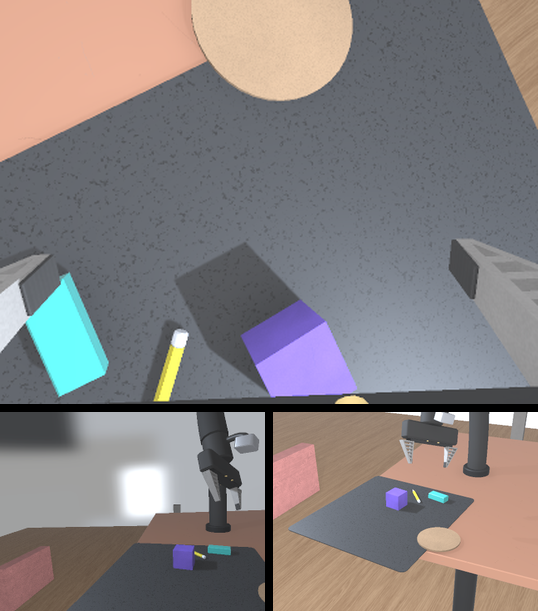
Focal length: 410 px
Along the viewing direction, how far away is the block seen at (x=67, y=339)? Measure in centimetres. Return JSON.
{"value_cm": 21.8}
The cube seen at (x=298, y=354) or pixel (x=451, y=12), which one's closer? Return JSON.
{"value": "cube seen at (x=298, y=354)"}
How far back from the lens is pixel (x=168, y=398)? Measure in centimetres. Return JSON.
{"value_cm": 24.5}
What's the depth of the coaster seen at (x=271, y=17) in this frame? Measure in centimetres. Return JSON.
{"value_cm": 24.9}
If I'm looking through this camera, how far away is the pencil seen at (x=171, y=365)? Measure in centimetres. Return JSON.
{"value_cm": 24.1}
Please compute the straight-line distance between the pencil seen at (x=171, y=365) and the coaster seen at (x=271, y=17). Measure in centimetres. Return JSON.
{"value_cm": 21.5}
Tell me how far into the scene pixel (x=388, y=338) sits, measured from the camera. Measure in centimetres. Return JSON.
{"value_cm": 28.4}
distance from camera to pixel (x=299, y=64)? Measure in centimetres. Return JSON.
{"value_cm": 25.5}
